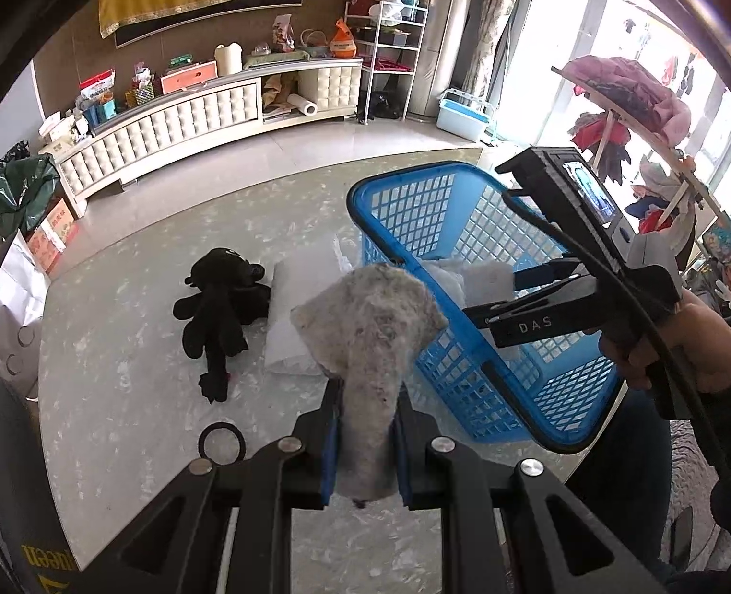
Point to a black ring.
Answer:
[220, 443]

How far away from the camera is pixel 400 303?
99 millimetres

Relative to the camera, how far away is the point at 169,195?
103.2cm

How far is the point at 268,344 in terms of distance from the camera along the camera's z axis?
0.869ft

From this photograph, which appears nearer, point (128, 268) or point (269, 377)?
point (269, 377)

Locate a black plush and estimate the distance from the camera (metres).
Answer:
(220, 316), 0.247 metres

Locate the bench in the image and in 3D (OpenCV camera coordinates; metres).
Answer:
(119, 373), at (-0.277, 0.082, 0.235)

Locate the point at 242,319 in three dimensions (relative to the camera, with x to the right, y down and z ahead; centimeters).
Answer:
(-12.2, 2.1, 27.3)

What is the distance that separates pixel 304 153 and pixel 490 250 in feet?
4.074

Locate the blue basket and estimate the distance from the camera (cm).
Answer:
(527, 407), 13.7 cm

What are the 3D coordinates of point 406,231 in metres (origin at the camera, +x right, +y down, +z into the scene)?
(0.044, -0.070, 0.306)

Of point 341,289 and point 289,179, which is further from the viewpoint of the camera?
point 289,179

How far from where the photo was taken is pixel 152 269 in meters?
0.319

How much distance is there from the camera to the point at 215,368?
0.239 metres

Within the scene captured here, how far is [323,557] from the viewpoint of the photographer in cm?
17.4

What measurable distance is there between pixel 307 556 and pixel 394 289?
24.0 cm

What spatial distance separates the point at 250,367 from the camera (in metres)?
0.266

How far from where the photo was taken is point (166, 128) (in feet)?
3.193

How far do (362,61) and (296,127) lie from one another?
1.769ft

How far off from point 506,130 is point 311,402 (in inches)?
87.14

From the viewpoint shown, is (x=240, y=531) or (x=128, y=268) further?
(x=128, y=268)
